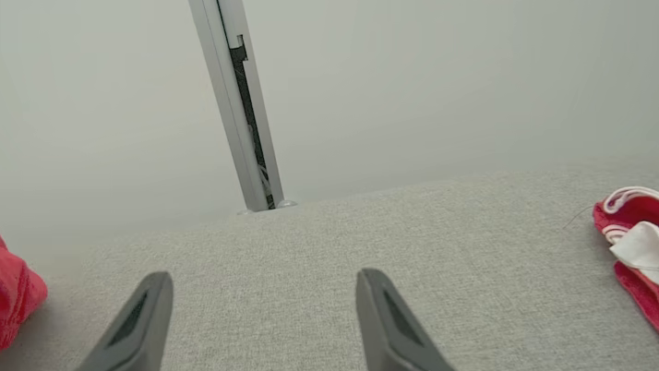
The estimated depth of pixel (x=393, y=341) from the camera is 82 mm.
The distance from the camera to pixel (x=517, y=63) is 659 mm.
The scene depth at pixel (x=441, y=243) is 339 mm.
